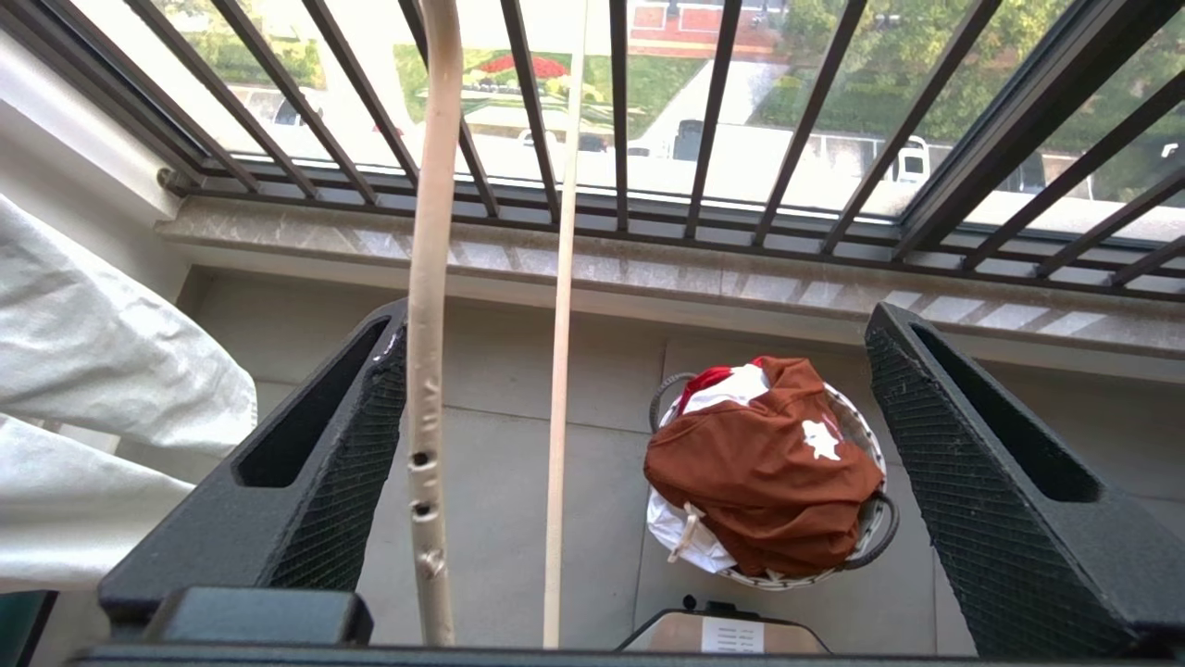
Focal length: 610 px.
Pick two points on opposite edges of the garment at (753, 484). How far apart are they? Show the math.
Real size ~ 27.1 cm
Edges: (711, 529), (829, 405)
Size in the image = sqrt((829 - 711)**2 + (529 - 405)**2) = 171 px
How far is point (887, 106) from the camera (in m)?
0.797
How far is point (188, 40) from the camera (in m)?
0.889
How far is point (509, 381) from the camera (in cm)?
139.7
